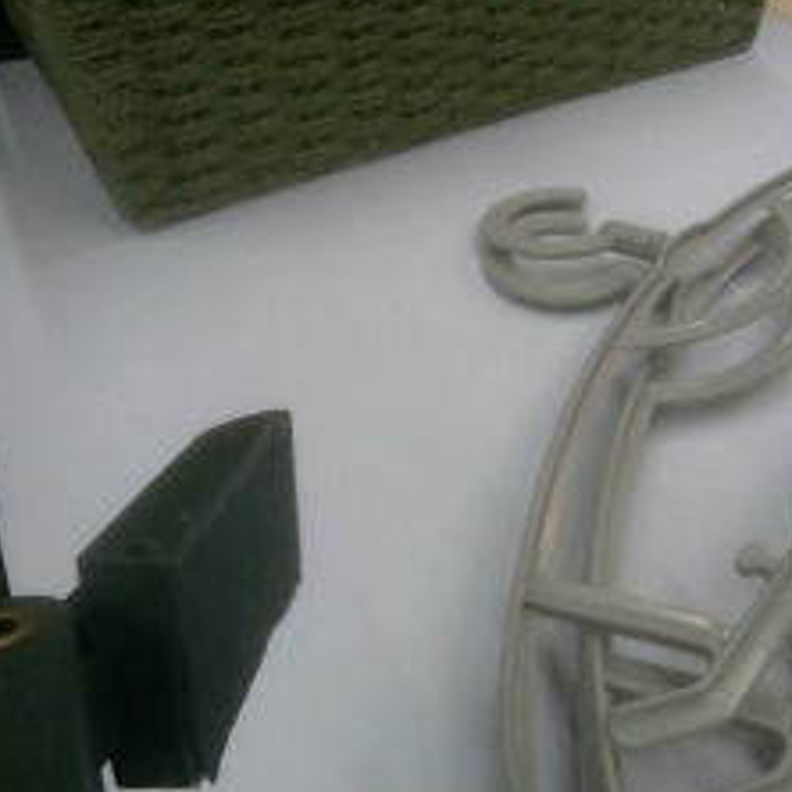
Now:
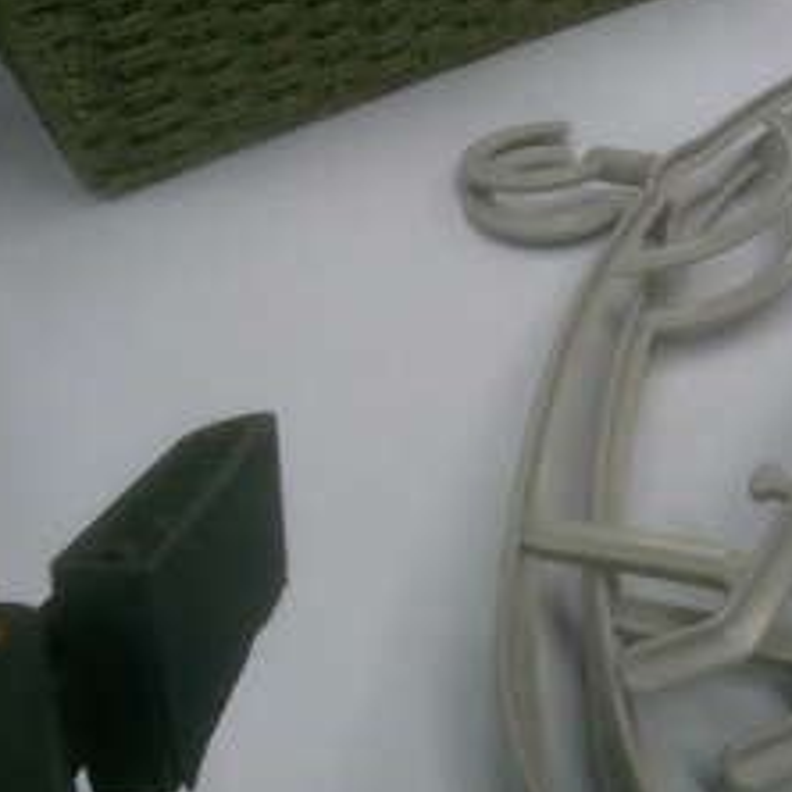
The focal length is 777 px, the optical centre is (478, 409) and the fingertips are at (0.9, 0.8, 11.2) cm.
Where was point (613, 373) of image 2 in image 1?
[616, 441]
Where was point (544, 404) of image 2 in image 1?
[551, 469]
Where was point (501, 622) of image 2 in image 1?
[504, 671]
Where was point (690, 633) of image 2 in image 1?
[675, 696]
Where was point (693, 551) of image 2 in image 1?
[681, 619]
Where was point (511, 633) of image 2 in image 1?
[513, 682]
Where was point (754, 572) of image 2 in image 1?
[736, 644]
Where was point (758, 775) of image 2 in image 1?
out of view
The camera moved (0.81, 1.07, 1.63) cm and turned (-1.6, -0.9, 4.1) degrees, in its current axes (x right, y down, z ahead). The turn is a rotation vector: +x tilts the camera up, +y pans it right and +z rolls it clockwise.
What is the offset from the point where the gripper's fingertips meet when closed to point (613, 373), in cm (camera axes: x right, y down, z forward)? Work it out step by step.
In image 1: (616, 441)
Lens distortion: small
Without the rotation = (616, 441) rotated by (1.6, 0.9, -4.1) degrees = (630, 409)
Disparity in y = 409 - 373 = 36 px
Pixels from centre = 409 - 409 = 0 px
Depth = (focal length * move down - pixels from centre * move ahead) / disparity = (777 * 1.07 - 0 * 1.63) / 36 = (831.39 - 0) / 36 = 831.39 / 36 = 23.1 cm
Right of the camera = (x - centre x) * depth / focal length = (613 - 478) * 23.1 / 777 = 4.0 cm
Down from the camera = (y - centre y) * depth / focal length = (373 - 409) * 23.1 / 777 = -1.1 cm
From the fingertips = (right, down, depth) - fingertips = (4.0, -1.1, 23.1) - (0.9, 0.8, 11.2) = (3.1, -1.9, 11.9) cm
If I closed now, would that point be between the fingertips? no
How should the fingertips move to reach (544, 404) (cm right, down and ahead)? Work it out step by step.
In image 1: (551, 469)
Lens distortion: small
Without the rotation = (551, 469) rotated by (1.6, 0.9, -4.1) degrees = (567, 442)
Disparity in y = 442 - 404 = 38 px
Pixels from centre = 442 - 409 = 33 px
Depth = (focal length * move down - pixels from centre * move ahead) / disparity = (777 * 1.07 - 33 * 1.63) / 38 = (831.39 - 53.79) / 38 = 777.6 / 38 = 20.5 cm
Right of the camera = (x - centre x) * depth / focal length = (544 - 478) * 20.5 / 777 = 1.7 cm
Down from the camera = (y - centre y) * depth / focal length = (404 - 409) * 20.5 / 777 = -0.1 cm
From the fingertips = (right, down, depth) - fingertips = (1.7, -0.1, 20.5) - (0.9, 0.8, 11.2) = (0.8, -0.9, 9.3) cm
If I closed now, would that point be between the fingertips? no
